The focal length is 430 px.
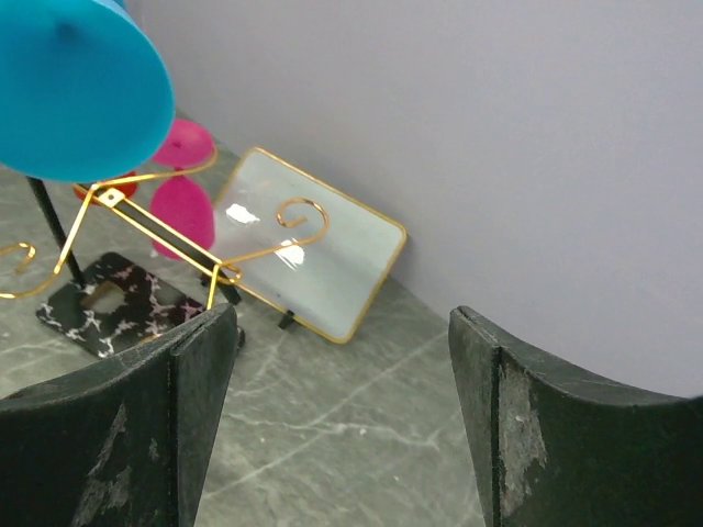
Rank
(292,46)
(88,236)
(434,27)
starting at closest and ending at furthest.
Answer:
(434,27) → (292,46) → (88,236)

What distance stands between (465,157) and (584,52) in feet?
0.60

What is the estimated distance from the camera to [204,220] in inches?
21.35

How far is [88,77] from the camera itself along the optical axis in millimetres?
187

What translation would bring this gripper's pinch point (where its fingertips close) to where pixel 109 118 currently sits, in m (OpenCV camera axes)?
(-0.113, -0.083, 0.049)

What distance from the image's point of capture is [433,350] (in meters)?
0.73

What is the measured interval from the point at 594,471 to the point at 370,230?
0.63m

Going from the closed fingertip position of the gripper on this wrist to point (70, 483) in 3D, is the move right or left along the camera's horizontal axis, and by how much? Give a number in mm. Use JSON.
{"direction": "left", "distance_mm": 39}

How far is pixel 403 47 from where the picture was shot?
537mm

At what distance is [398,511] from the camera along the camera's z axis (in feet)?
1.86

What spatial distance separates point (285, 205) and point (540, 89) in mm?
398

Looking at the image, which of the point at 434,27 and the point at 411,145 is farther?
the point at 411,145

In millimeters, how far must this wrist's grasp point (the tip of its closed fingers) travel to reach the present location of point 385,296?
622

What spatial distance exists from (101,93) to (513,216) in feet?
1.62

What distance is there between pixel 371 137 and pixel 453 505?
536 mm

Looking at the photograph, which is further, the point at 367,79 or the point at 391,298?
the point at 391,298

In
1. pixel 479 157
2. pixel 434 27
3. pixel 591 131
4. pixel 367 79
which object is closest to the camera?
pixel 591 131

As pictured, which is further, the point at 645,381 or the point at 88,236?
the point at 88,236

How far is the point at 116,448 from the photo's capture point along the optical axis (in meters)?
0.07

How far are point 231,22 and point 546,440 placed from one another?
2.566 feet

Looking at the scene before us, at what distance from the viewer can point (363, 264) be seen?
67.9cm

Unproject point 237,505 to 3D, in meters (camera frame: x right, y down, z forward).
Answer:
(-0.151, 0.303, 0.529)

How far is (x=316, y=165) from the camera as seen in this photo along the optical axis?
758 millimetres

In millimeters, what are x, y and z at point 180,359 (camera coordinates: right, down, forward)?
(-40, 22, 97)

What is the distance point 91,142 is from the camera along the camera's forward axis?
200 mm

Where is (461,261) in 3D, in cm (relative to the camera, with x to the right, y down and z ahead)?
(15.9, 0.2, 67.3)

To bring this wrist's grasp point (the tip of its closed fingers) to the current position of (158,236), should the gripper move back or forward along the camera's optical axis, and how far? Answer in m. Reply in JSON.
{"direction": "forward", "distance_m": 0.258}
